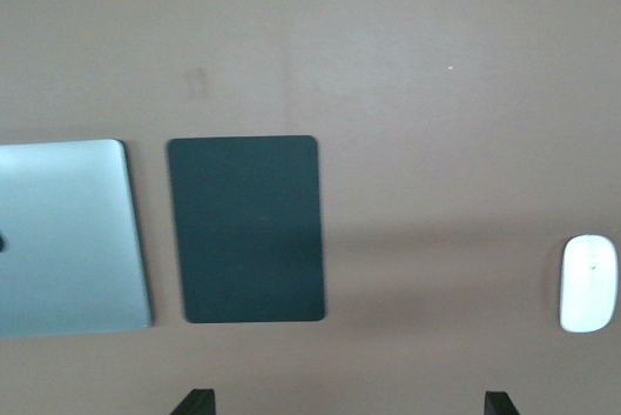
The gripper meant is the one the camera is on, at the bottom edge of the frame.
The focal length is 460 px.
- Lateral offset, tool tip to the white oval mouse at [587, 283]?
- 0.238 m to the right
